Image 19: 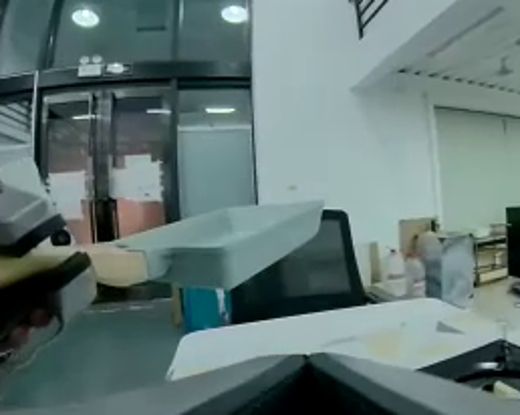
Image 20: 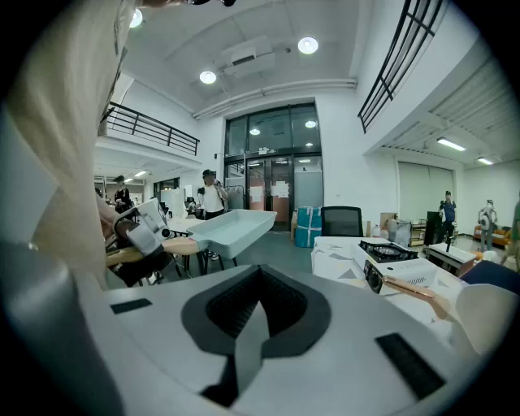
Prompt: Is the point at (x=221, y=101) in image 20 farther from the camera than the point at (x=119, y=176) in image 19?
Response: Yes.

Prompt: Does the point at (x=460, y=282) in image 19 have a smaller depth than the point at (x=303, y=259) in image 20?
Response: No.

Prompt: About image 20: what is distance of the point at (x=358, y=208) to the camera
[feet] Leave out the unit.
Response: 3.9

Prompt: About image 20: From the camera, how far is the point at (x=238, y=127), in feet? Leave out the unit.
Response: 14.3

